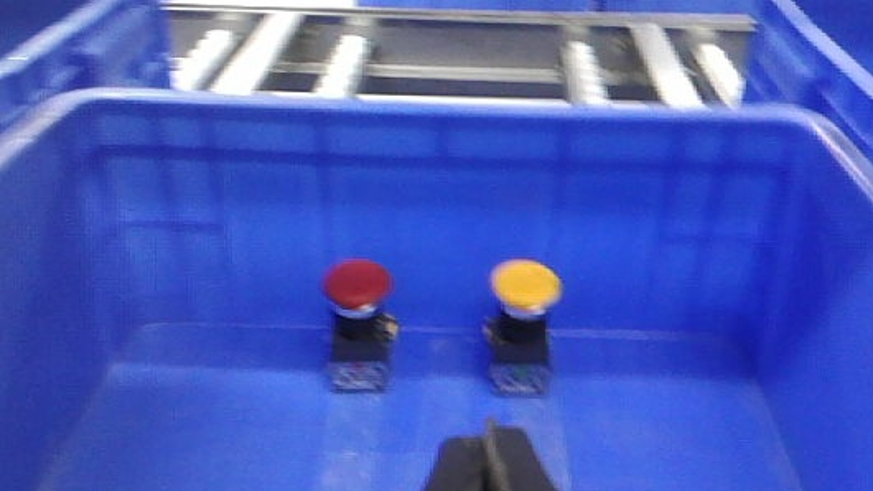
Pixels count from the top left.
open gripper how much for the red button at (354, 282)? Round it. 4 cm
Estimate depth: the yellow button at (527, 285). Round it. 42 cm
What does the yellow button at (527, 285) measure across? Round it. 4 cm
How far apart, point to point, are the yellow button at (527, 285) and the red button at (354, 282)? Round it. 9 cm
